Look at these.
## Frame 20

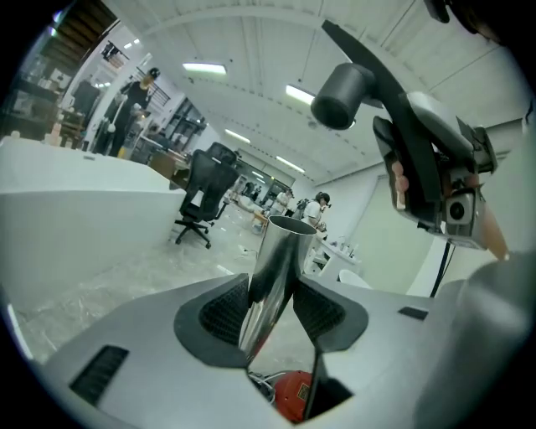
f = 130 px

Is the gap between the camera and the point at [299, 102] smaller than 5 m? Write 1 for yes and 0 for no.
1
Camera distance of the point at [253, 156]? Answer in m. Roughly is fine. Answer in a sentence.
The point at [253, 156] sits about 4.6 m away.
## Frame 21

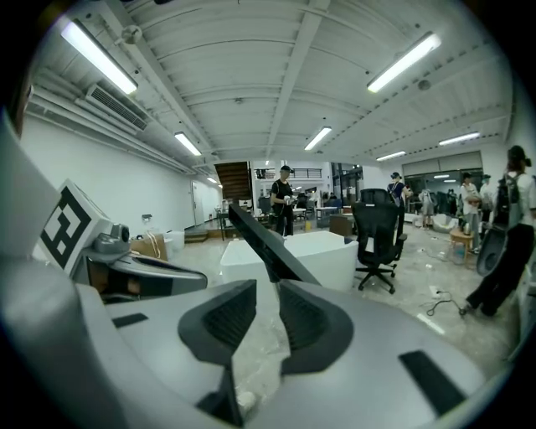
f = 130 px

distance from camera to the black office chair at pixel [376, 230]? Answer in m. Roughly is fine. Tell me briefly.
About 1.1 m.
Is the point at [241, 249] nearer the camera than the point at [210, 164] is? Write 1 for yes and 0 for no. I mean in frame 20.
0
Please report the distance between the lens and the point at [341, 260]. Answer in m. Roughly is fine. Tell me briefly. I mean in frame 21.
1.2 m, roughly.
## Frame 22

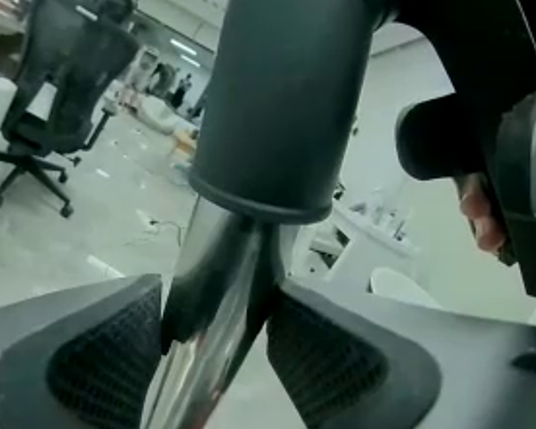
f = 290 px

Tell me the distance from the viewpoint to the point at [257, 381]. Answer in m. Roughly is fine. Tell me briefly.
1.3 m or so.
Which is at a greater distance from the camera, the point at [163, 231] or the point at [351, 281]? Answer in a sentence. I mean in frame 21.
I think the point at [163, 231].
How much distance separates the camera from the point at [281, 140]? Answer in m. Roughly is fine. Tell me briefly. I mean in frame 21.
3.4 m or so.
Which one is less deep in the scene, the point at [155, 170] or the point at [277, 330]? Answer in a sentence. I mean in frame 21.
The point at [277, 330] is nearer the lens.
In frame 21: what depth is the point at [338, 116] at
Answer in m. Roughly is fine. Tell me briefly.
Maybe 2.1 m.
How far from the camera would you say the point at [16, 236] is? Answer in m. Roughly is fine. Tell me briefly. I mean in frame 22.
Roughly 1.0 m.
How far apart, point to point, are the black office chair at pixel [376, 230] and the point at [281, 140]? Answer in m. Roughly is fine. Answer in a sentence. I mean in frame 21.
That's roughly 3.4 m.
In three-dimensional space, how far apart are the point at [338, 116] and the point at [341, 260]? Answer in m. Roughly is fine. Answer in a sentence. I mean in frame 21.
I get 2.9 m.
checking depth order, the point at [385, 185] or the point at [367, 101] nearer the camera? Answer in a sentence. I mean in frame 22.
That's the point at [385, 185].
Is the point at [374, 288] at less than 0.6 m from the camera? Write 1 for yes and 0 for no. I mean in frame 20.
0
